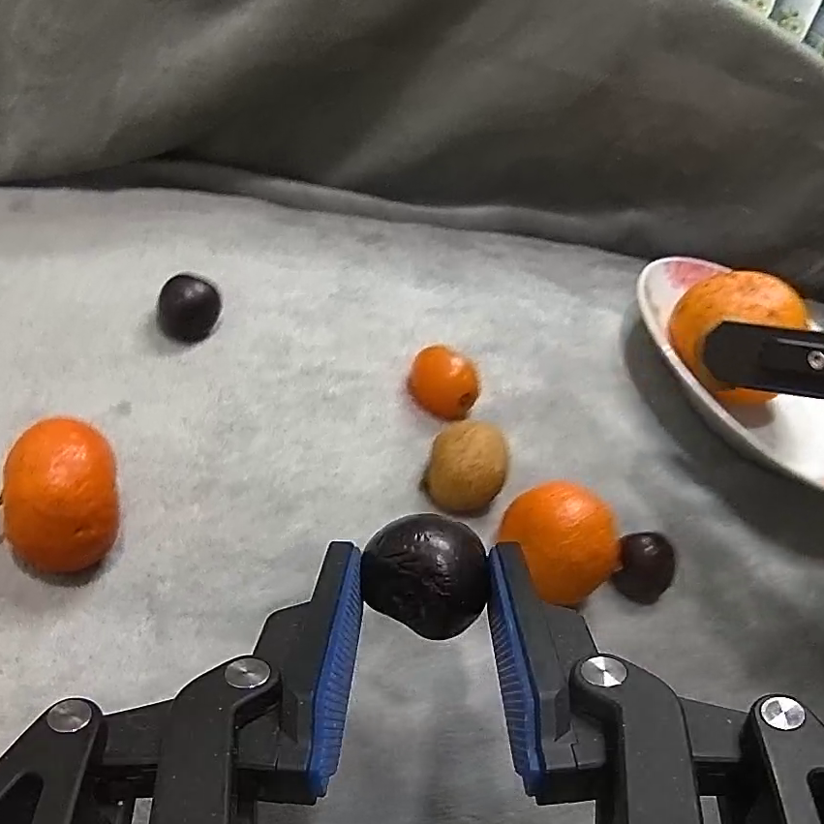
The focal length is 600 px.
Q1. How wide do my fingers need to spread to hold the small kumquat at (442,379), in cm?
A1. 2.7 centimeters.

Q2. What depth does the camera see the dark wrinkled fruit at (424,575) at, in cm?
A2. 11.1 centimeters.

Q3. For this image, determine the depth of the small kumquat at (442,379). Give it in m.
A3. 0.214 meters.

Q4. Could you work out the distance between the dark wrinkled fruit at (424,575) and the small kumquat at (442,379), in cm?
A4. 11.1 centimeters.

